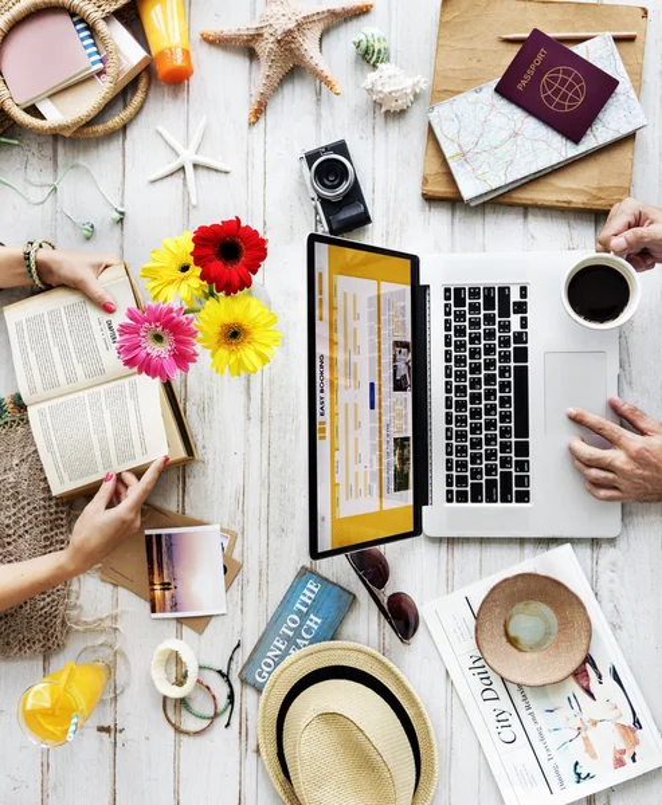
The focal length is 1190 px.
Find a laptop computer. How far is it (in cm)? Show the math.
Position in the image: (447, 399)
Edges: (308, 256), (614, 535)
Apparent size = √((614 - 308)² + (535 - 256)²) = 414 px
Actual size ≈ 50.3 cm
Distance from the camera = focal length × actual size / apparent size = 1190 × 50.3 / 414 = 144.6 cm
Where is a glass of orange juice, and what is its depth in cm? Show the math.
Position in the image: (71, 694)
Edges: (26, 734), (122, 651)
Apparent size = √((122 - 26)² + (734 - 651)²) = 127 px
Actual size ≈ 15.7 cm
Distance from the camera = focal length × actual size / apparent size = 1190 × 15.7 / 127 = 147.1 cm
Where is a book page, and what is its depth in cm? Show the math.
Position in the image: (98, 432)
Edges: (39, 455), (160, 407)
Apparent size = √((160 - 39)² + (455 - 407)²) = 130 px
Actual size ≈ 16.3 cm
Distance from the camera = focal length × actual size / apparent size = 1190 × 16.3 / 130 = 149.2 cm
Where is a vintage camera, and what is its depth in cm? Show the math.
Position in the image: (335, 188)
Edges: (320, 148), (349, 231)
Apparent size = √((349 - 320)² + (231 - 148)²) = 88 px
Actual size ≈ 11.1 cm
Distance from the camera = focal length × actual size / apparent size = 1190 × 11.1 / 88 = 150.1 cm
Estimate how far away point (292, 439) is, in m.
1.532
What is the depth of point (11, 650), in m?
1.533
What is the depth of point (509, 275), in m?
1.451
